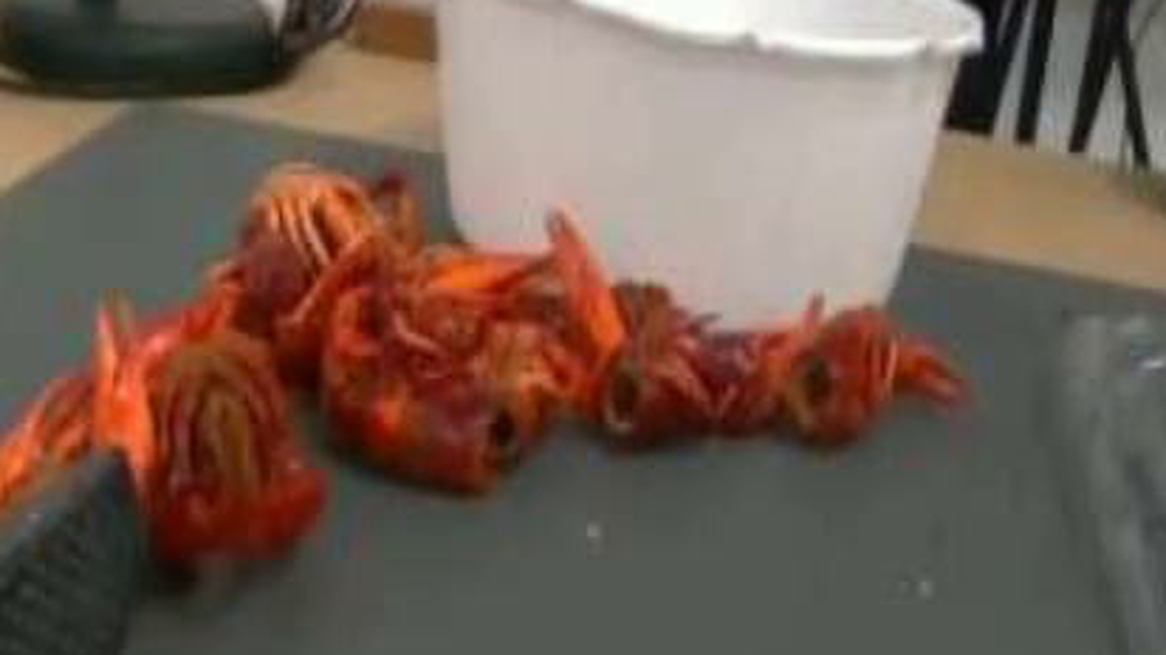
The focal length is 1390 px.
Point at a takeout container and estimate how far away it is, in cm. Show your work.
Pixel: (724, 94)
Endpoints: (437, 29), (923, 180)
Span in pixels = √((923 - 437)² + (180 - 29)²) = 509 px
True span ≈ 18.3 cm
Depth = focal length × true span / span in pixels = 1390 × 18.3 / 509 = 50.0 cm
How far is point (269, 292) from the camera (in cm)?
42.8
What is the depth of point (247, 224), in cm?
47.8
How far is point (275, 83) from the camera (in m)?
0.720
